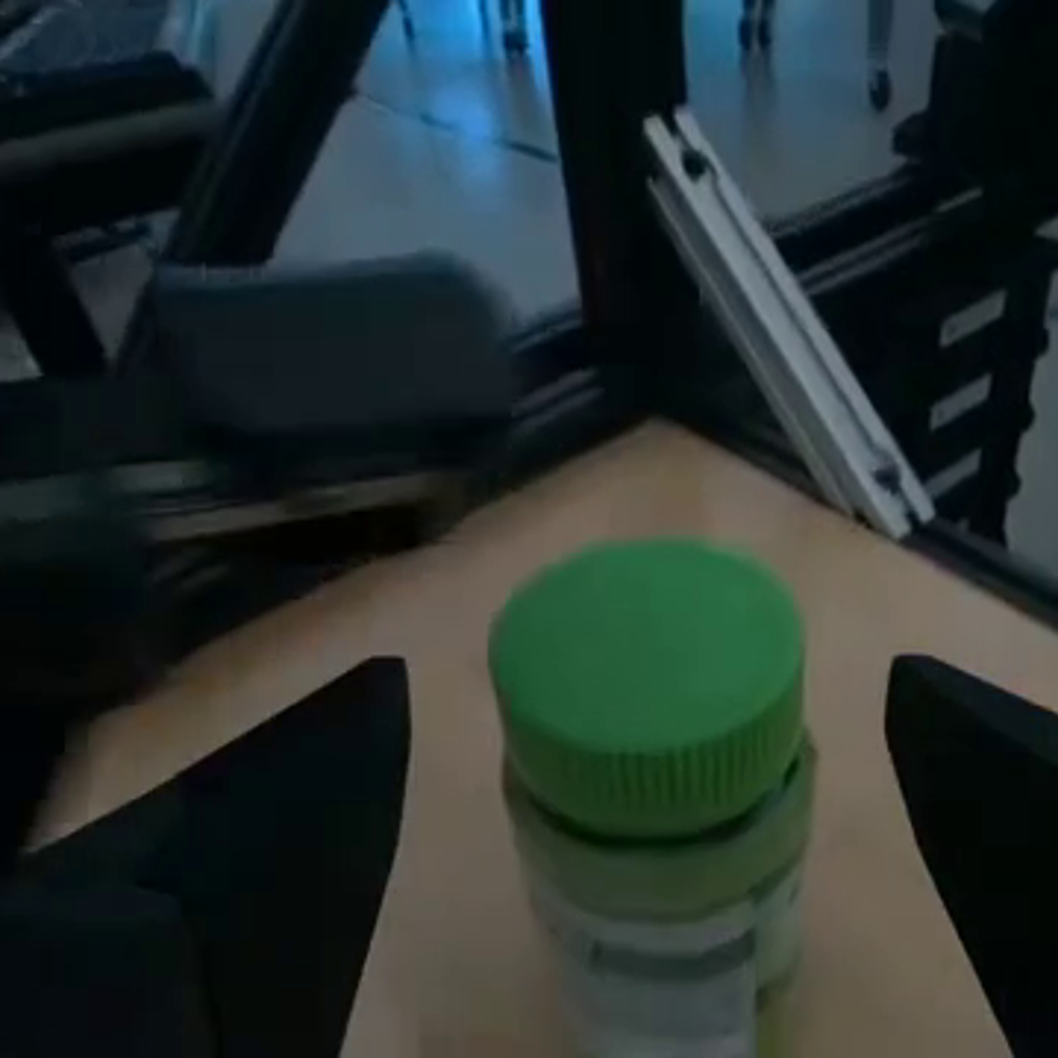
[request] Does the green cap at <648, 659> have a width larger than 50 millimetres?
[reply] no
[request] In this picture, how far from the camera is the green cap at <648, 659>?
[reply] About 12.3 centimetres.
